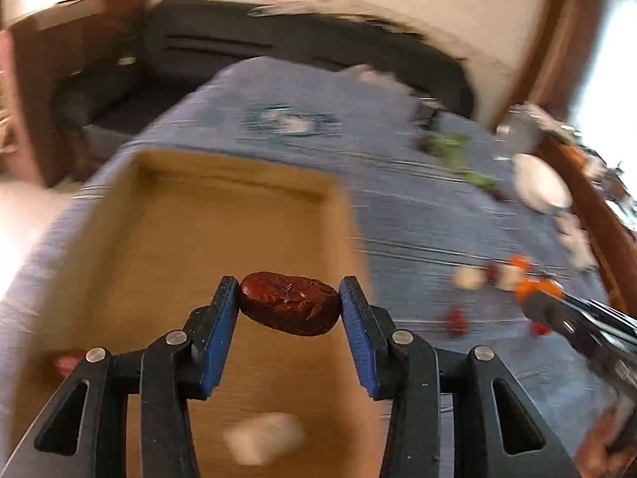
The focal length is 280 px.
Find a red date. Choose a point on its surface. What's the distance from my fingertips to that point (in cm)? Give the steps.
Where the fingertips would meet: pixel (289, 283), depth ≈ 13.1 cm
Red date: pixel (297, 305), depth ≈ 10.5 cm
Forward = object depth - fingertip depth = 10.5 - 13.1 = -2.6 cm
Right of the fingertips ≈ 0.3 cm
Down from the fingertips ≈ 0.2 cm
Distance = sqrt(forward^2 + right^2 + down^2) = sqrt((-2.6)^2 + 0.3^2 + 0.2^2) = 2.6 cm
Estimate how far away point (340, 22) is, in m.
1.107
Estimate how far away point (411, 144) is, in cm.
44.2
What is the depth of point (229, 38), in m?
1.160
